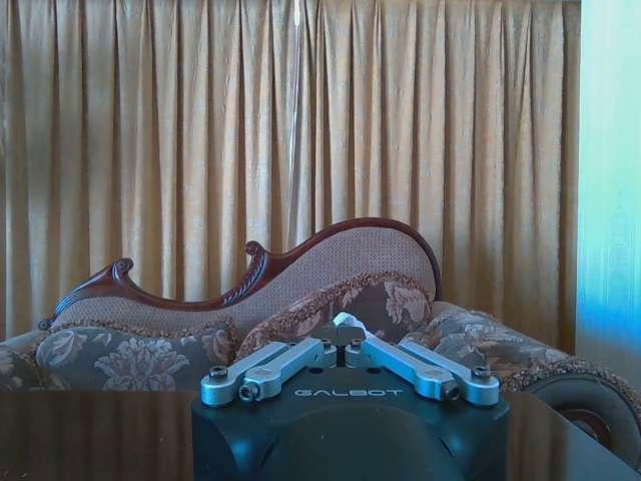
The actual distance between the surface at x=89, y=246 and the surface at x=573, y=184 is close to 9 feet.
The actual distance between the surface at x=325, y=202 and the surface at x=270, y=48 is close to 3 feet.
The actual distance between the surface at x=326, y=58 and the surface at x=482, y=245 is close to 5 feet.
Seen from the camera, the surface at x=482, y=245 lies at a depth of 8 feet.
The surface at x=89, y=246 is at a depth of 7 feet.
